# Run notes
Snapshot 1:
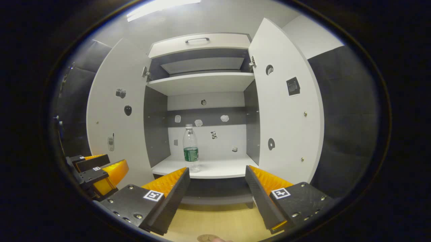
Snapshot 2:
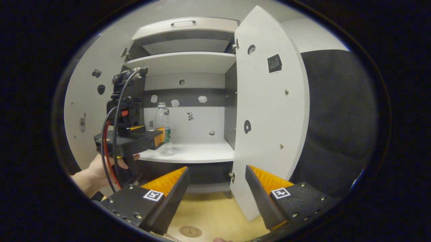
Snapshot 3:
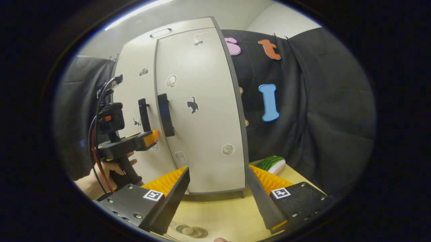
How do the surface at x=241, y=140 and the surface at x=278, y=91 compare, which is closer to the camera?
the surface at x=241, y=140
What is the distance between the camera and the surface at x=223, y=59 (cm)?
~29.3 centimeters
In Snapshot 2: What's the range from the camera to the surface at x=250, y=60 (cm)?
~24.0 centimeters
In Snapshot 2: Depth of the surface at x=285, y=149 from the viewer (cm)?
~14.8 centimeters
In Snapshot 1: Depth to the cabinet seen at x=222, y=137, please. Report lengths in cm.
~63.1 centimeters
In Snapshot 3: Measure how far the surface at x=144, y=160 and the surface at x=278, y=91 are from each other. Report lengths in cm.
~91.1 centimeters
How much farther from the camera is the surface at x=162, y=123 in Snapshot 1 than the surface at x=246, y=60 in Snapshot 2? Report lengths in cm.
28.1 centimeters
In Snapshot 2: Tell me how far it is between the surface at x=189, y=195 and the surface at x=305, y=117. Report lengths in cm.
~65.8 centimeters
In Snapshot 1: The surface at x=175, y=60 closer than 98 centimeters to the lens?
yep
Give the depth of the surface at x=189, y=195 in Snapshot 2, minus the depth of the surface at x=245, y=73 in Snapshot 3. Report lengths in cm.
-16.6 centimeters
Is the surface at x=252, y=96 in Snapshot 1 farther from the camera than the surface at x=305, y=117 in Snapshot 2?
yep
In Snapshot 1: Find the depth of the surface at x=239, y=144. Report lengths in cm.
~63.6 centimeters
